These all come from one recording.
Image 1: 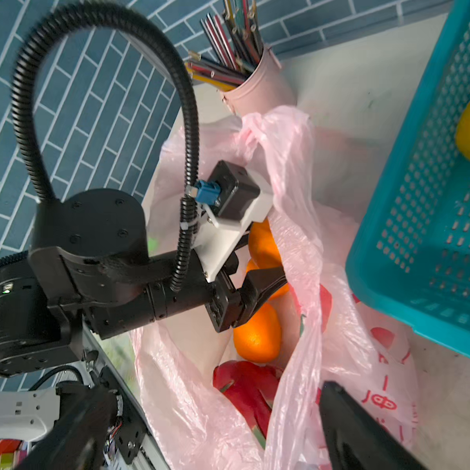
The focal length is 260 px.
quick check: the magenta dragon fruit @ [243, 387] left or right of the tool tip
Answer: Right.
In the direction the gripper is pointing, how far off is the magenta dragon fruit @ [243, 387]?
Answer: 14 cm.
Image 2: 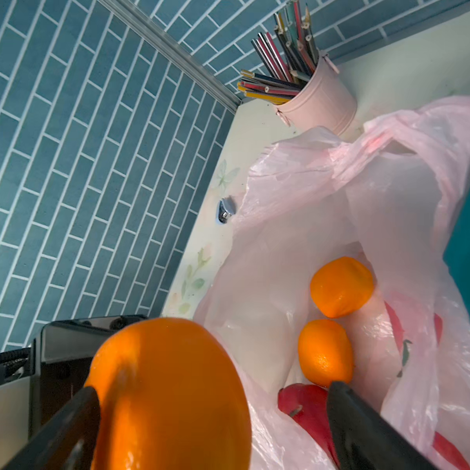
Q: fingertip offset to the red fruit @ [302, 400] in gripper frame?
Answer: 10 cm to the right, then 19 cm down, then 13 cm forward.
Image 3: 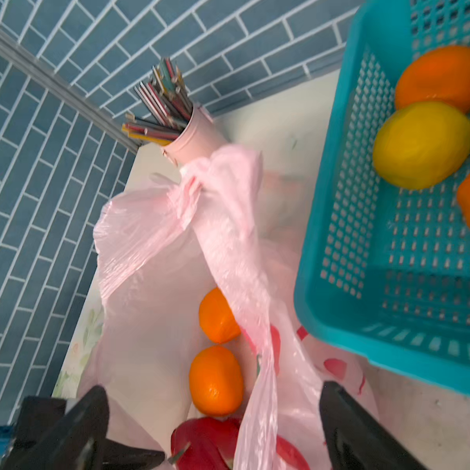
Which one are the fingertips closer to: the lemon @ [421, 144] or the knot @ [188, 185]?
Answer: The knot.
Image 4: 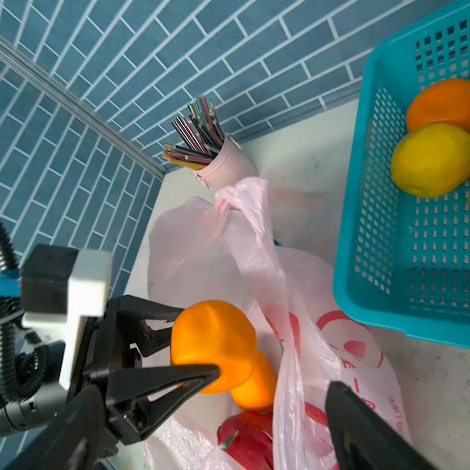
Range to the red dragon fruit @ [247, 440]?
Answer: 29 cm.
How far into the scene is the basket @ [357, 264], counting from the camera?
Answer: 28 cm.
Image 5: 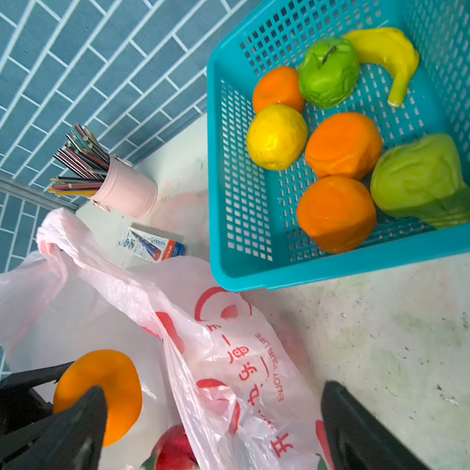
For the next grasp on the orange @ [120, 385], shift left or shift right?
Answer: Left.
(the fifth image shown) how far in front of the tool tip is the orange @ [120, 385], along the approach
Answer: 10 cm.
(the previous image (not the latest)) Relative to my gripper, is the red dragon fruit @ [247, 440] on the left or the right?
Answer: Right.
